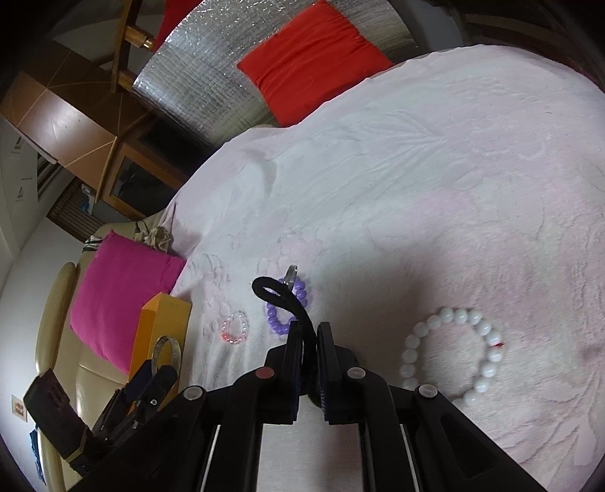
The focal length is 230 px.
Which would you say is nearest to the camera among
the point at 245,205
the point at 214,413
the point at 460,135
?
the point at 214,413

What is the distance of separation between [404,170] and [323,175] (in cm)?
11.9

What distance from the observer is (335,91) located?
50.6 centimetres

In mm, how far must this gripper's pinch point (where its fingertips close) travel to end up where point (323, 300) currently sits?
75

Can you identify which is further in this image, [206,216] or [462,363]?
[206,216]

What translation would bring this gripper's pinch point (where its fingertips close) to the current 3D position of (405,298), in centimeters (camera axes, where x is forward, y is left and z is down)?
(2.4, -6.9, -1.4)

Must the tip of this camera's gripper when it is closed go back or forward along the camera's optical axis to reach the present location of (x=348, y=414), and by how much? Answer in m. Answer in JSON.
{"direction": "back", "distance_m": 0.067}

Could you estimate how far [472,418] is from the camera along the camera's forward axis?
0.087 metres

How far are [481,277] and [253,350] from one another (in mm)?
222

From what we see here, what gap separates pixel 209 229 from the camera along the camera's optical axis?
57.3 cm

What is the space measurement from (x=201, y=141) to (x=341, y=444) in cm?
114.6

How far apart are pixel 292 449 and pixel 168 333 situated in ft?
0.933

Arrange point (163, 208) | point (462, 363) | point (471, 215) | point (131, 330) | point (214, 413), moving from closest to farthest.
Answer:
point (214, 413), point (462, 363), point (471, 215), point (131, 330), point (163, 208)

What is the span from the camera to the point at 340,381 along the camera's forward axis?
0.071m

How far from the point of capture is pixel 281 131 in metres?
0.533

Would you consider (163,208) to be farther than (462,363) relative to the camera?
Yes

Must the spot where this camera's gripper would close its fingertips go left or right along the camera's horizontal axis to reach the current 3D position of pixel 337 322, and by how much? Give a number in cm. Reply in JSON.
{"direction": "right", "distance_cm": 2.4}

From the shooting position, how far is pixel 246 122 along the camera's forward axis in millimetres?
829

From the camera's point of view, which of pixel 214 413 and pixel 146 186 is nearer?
pixel 214 413

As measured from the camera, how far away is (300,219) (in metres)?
0.274

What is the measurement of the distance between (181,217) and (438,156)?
0.648 m

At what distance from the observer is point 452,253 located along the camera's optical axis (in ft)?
0.463

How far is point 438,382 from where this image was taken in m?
0.112

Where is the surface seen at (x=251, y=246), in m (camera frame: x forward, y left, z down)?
(0.327, 0.078, -0.029)

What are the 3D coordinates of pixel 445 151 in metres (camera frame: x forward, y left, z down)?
(0.175, -0.135, -0.112)

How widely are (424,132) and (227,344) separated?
1.133 ft

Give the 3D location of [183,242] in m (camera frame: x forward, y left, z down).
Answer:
(0.630, 0.371, -0.074)
